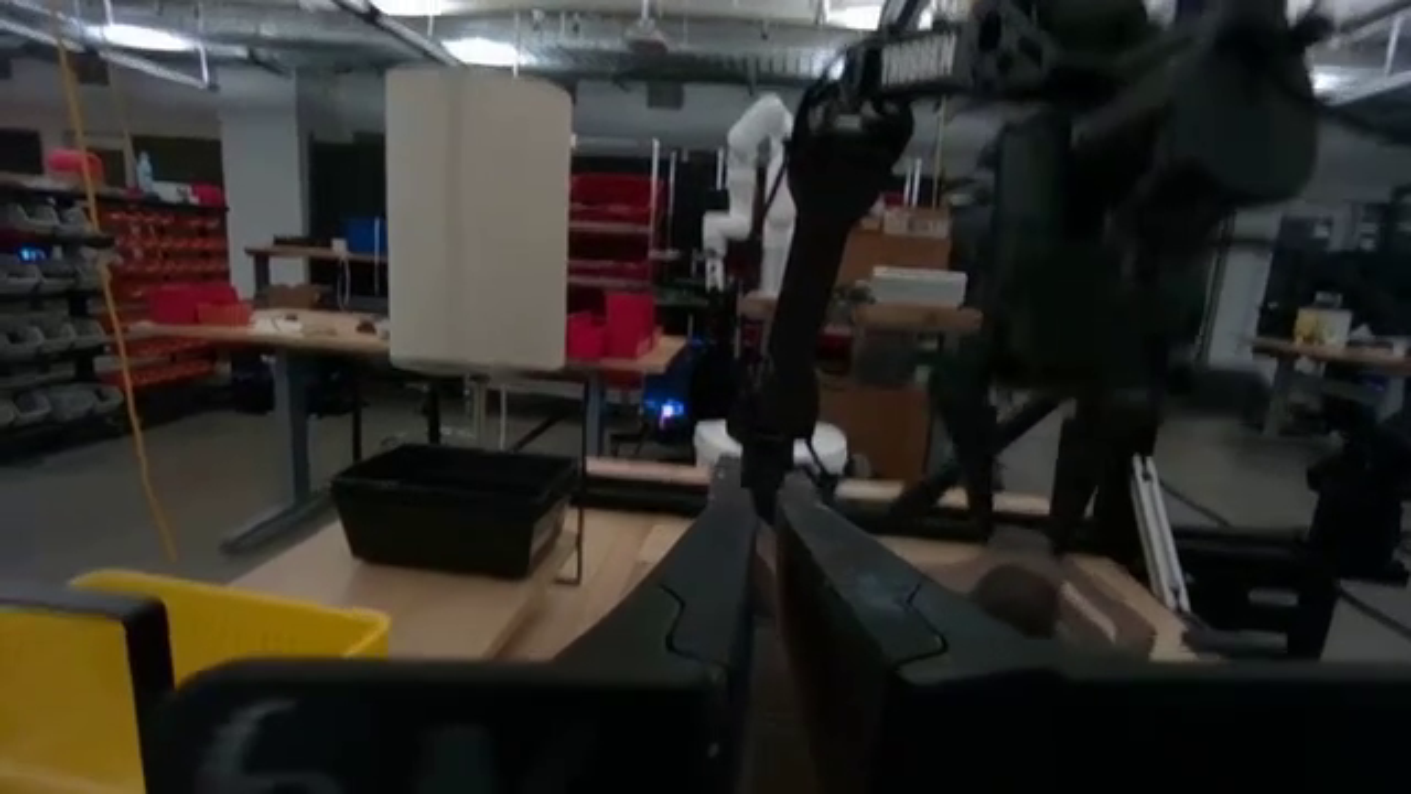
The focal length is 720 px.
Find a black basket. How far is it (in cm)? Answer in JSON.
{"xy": [448, 508], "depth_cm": 54.9}
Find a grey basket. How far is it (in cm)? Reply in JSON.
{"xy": [31, 404], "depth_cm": 320.1}
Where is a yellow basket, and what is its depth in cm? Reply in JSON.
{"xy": [71, 742], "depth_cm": 20.0}
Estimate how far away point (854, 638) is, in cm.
7.1
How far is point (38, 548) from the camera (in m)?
2.408
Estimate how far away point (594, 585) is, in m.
0.614
